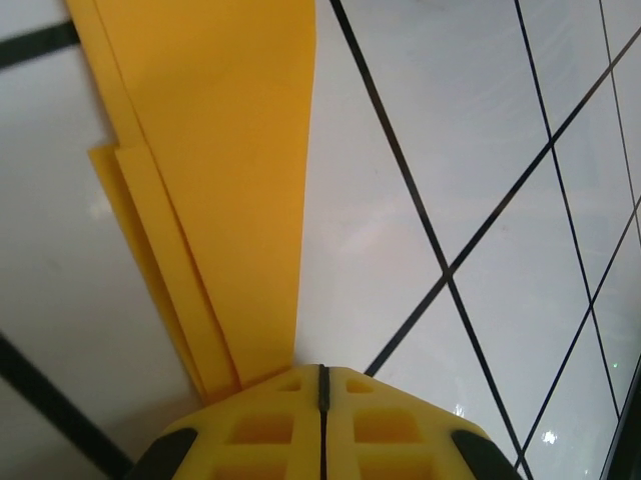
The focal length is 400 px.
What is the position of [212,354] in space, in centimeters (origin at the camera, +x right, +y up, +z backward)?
(-2.2, -2.3, -8.1)

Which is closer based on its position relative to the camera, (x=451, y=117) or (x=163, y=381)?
(x=163, y=381)

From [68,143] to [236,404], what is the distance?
0.05 m

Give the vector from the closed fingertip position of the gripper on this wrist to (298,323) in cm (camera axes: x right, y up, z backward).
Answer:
(-0.6, 1.5, -0.2)

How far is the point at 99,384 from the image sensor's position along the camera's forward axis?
6.9cm

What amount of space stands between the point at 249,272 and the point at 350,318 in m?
0.03

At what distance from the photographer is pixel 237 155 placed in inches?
3.24

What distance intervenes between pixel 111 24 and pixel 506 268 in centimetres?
15.2

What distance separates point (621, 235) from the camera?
25.3cm

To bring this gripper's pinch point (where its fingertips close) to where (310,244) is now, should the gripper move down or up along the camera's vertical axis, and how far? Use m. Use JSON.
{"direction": "up", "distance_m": 0.034}

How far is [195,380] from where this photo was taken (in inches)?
3.16

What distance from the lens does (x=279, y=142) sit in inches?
3.47

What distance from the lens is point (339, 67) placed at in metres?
0.10

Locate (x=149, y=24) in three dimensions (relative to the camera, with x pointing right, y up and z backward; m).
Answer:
(-0.031, 0.040, -0.072)

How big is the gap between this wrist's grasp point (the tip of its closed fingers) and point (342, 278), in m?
0.03

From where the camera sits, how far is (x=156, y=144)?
73mm

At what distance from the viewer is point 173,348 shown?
0.08 metres

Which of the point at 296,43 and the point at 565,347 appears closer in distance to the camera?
the point at 296,43

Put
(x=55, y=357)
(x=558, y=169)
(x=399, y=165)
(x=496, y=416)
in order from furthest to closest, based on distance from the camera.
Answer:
(x=558, y=169), (x=496, y=416), (x=399, y=165), (x=55, y=357)

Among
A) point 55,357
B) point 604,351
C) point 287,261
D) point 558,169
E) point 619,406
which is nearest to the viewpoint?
point 55,357

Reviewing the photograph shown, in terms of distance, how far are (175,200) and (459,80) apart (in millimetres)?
108

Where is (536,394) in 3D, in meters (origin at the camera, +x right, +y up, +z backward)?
(0.099, -0.070, -0.179)

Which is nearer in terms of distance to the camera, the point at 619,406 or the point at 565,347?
the point at 565,347

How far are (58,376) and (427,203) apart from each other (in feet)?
0.34

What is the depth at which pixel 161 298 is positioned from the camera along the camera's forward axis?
76 millimetres

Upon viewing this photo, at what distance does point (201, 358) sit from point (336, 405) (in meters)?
0.03

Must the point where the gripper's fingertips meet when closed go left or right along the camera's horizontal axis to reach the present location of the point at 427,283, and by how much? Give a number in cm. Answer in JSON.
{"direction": "right", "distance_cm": 3.3}
